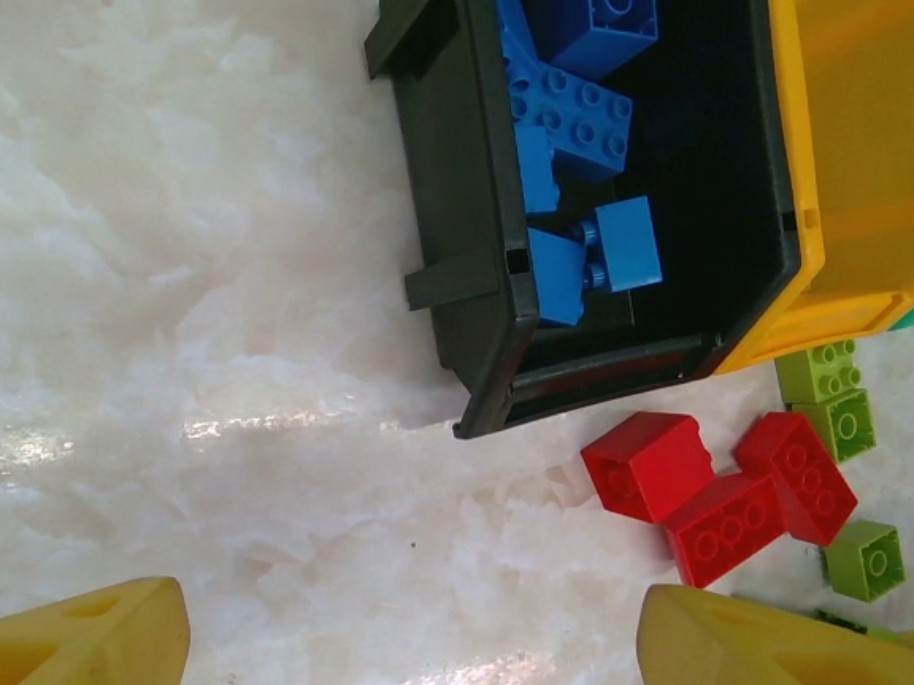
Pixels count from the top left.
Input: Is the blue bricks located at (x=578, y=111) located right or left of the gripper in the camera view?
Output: right
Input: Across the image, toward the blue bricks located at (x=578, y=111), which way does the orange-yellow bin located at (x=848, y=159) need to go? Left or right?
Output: left
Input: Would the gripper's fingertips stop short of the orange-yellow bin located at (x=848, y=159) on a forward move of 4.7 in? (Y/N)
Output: Y
